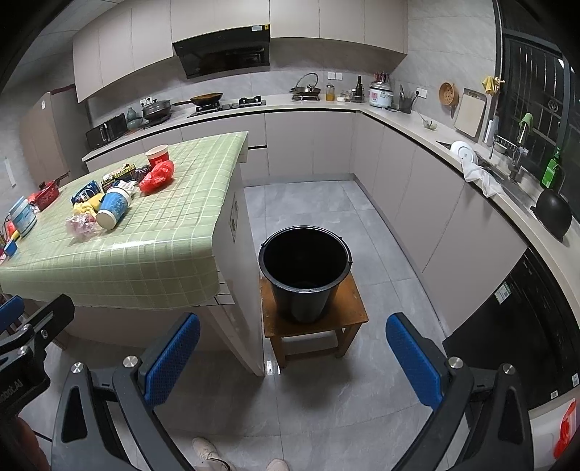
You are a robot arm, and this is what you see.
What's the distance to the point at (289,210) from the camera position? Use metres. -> 1.92
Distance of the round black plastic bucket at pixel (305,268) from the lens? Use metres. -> 0.76
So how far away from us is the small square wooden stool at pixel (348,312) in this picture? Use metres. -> 0.74
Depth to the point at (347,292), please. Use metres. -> 0.80
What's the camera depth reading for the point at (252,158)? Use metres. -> 2.03
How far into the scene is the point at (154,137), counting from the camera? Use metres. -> 1.65
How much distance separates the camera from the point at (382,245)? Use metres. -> 1.58
